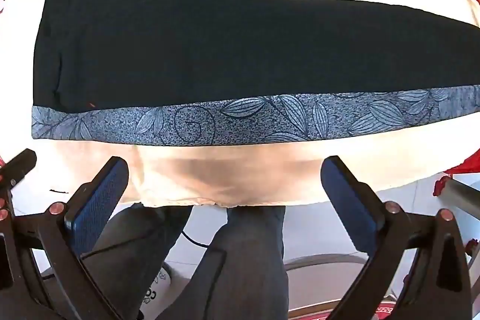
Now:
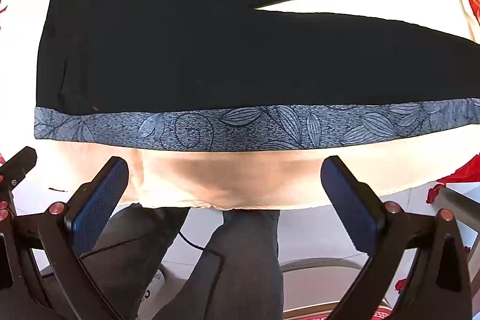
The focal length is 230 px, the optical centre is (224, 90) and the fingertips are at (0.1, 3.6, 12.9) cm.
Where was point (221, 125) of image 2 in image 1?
[222, 117]
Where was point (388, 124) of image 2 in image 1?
[397, 112]
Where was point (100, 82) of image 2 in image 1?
[96, 78]
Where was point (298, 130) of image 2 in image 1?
[304, 120]
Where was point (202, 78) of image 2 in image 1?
[202, 70]
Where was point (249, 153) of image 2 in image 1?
[252, 146]
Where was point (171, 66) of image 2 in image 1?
[168, 58]
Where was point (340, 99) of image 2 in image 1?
[347, 88]
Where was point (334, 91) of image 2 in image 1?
[341, 80]
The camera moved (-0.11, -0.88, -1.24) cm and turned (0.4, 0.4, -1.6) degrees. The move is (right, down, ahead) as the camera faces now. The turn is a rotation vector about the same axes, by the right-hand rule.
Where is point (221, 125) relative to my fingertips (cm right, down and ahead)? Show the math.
In image 1: (222, 117)
Lens distortion: small
Without the rotation = (222, 117) rotated by (-0.4, -0.4, 1.6) degrees = (220, 119)
Parallax in y = 119 − 125 = -6 px, too small to triangulate
Depth ≈ 27.7 cm
Right of the camera = (x − centre x) × depth / focal length = (221 − 224) × 27.7 / 230 = -0.4 cm
Down from the camera = (y − centre y) × depth / focal length = (125 − 90) × 27.7 / 230 = 4.2 cm
Offset = (right, down, depth) − fingertips = (-0.4, 4.2, 27.7) − (0.1, 3.6, 12.9) = (-0.5, 0.6, 14.8) cm
Between the fingers? no
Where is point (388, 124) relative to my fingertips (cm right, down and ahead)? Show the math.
In image 1: (397, 112)
Lens distortion: too large to triangulate
Depth ≈ 24.1 cm
Right of the camera ≈ 21.4 cm
Down from the camera ≈ 4.5 cm
Offset = (right, down, depth) − fingertips = (21.4, 4.5, 24.1) − (0.1, 3.6, 12.9) = (21.3, 0.9, 11.2) cm
Between the fingers? no
